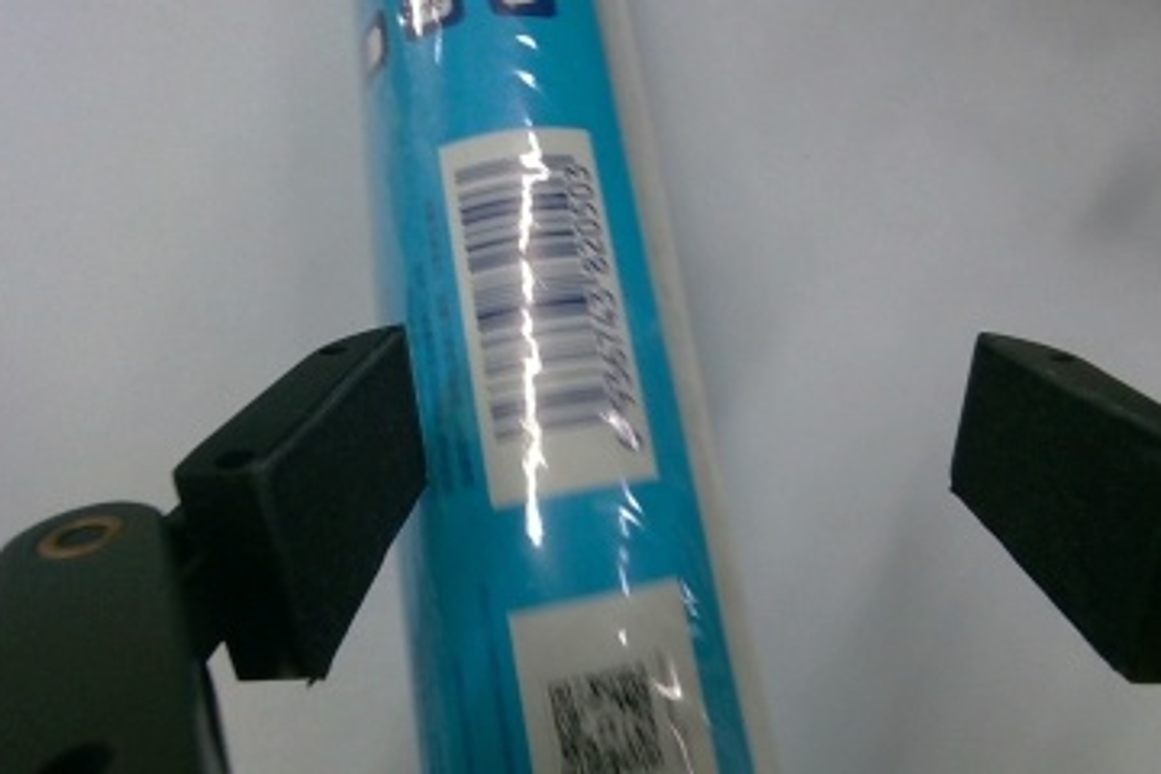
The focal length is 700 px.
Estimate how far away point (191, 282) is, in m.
0.17
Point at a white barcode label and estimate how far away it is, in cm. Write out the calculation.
Location: (543, 317)
Endpoints: (504, 134), (576, 491)
Size in pixels = sqrt((576 - 504)^2 + (491 - 134)^2) = 364 px
Physical size: about 5.9 cm
Depth = focal length * physical size / size in pixels = 700 * 5.9 / 364 = 11.3 cm
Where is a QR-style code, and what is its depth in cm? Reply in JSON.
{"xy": [611, 711], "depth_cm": 9.7}
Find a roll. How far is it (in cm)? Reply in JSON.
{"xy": [524, 208], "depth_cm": 11.1}
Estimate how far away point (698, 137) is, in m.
0.18
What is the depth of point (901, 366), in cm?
16.7
